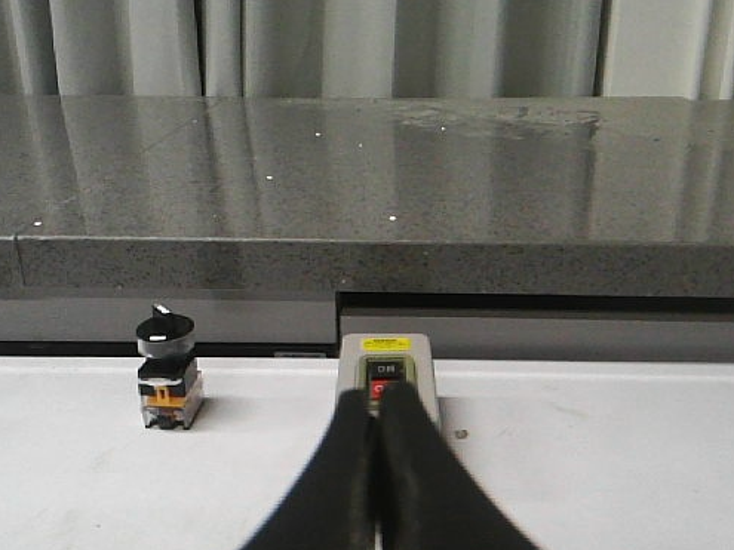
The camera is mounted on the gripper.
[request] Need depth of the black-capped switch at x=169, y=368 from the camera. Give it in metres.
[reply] 0.45 metres
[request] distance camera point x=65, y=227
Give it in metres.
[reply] 0.54 metres
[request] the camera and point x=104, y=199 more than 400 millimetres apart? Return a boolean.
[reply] True
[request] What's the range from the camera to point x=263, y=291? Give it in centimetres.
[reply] 52 centimetres
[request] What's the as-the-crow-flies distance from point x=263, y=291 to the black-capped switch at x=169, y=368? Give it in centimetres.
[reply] 10 centimetres
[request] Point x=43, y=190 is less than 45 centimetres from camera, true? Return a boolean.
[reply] False
